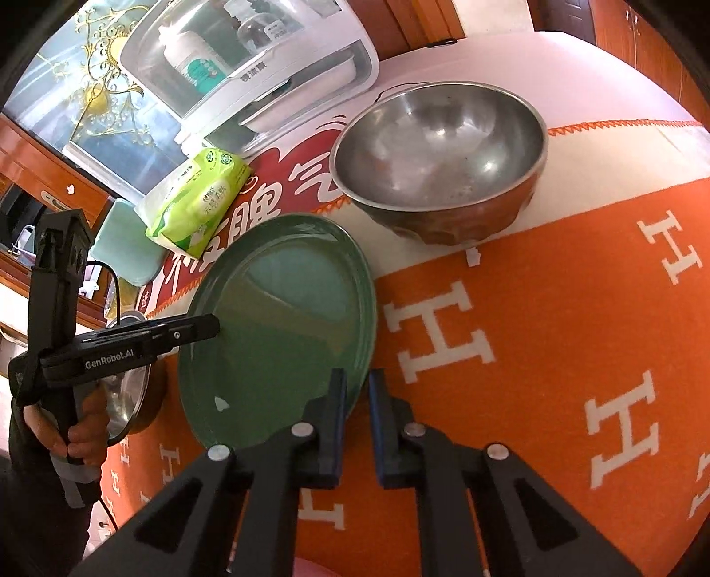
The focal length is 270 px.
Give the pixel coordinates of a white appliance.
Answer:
[266, 75]

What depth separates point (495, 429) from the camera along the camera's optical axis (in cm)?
10.2

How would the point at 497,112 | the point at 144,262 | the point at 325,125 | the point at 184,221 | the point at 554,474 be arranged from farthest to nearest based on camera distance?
the point at 144,262 → the point at 325,125 → the point at 184,221 → the point at 497,112 → the point at 554,474

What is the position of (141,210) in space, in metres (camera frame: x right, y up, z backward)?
(-0.249, 0.112, -0.228)

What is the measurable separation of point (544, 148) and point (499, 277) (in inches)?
2.75

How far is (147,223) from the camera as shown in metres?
0.241

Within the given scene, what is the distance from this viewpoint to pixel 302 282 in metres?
0.170

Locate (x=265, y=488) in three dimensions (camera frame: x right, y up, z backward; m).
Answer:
(-0.022, -0.043, -0.052)

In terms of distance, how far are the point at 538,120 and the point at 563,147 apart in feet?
0.281

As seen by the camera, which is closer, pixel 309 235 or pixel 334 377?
pixel 334 377

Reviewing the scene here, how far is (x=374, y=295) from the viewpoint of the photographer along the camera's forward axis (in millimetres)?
132

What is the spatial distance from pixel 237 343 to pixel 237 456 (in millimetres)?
127

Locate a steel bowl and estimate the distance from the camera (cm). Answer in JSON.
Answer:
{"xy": [443, 150], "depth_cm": 13.9}

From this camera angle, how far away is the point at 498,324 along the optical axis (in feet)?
0.389

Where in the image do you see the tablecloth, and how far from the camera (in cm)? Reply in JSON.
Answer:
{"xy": [554, 311], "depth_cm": 10.7}

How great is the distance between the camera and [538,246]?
4.74 inches

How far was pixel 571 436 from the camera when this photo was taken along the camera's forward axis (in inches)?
3.27

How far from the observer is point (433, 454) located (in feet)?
0.212

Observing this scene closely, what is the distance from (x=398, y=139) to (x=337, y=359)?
0.435ft

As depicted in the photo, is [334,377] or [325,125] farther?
[325,125]
